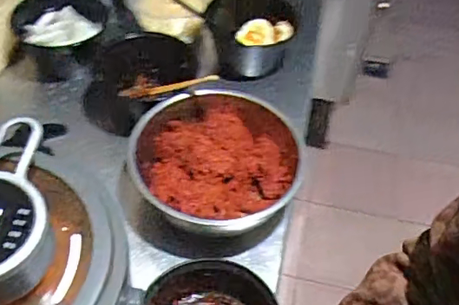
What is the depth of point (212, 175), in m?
0.71
